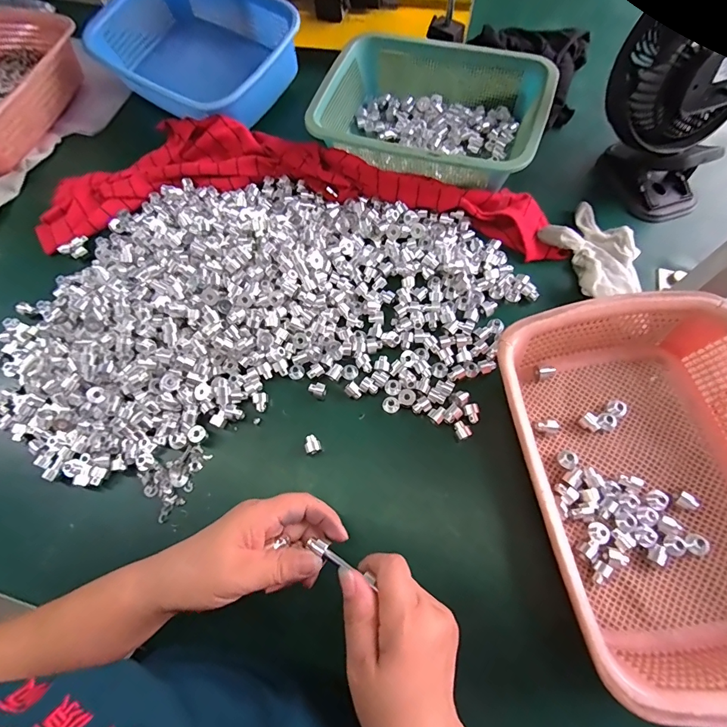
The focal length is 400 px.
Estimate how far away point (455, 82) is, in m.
0.473
